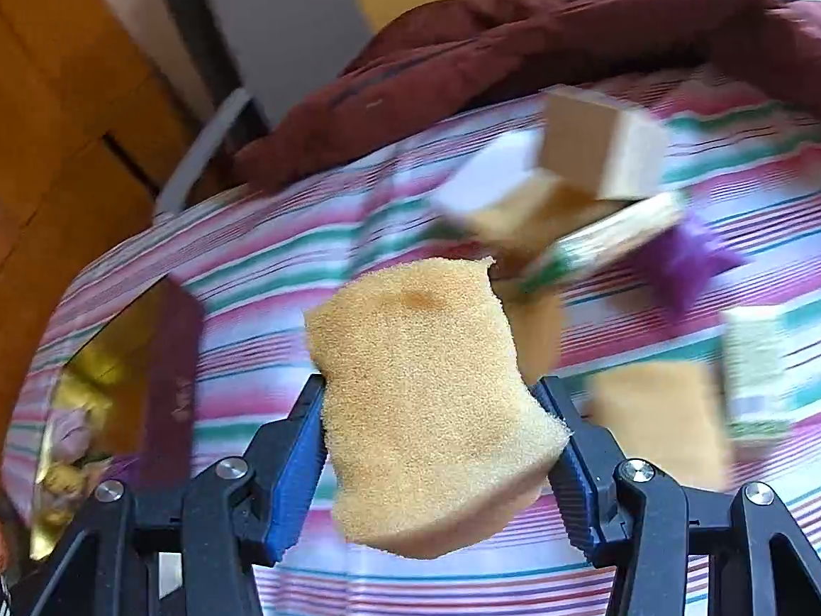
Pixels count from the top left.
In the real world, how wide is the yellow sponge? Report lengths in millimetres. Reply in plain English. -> 53 mm or so.
